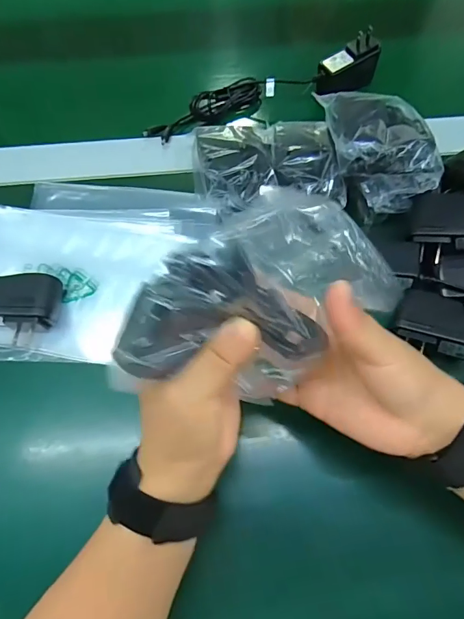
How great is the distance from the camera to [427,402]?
222 mm

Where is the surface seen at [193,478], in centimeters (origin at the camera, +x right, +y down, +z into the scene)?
(-2.1, 9.3, 22.1)

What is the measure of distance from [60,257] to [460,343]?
35.6 cm

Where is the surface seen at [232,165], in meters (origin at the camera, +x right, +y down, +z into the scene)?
(0.001, -0.135, 0.378)

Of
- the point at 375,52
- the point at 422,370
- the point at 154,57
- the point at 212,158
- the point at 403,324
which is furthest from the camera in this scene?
the point at 154,57

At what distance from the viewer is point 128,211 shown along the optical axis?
40.7cm

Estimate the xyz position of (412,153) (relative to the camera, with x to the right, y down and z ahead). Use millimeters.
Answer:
(149, -129, 333)

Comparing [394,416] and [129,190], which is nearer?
[394,416]

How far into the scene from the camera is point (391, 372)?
0.705 ft

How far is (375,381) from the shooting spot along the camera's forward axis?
22.3cm

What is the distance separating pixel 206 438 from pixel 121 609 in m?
0.130

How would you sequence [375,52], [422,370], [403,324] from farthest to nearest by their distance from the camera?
[375,52] → [403,324] → [422,370]

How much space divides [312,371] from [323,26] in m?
1.386

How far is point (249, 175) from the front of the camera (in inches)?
14.55

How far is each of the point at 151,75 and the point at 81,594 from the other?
1626 mm

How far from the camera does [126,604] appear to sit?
248 mm

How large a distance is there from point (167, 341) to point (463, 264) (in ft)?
0.919

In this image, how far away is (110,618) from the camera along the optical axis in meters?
0.243

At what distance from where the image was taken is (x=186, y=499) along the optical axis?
225mm

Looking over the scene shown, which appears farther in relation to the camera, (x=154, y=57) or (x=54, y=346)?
(x=154, y=57)

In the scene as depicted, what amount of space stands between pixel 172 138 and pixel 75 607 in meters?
0.411

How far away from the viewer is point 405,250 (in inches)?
13.62

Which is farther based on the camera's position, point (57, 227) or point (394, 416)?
point (57, 227)
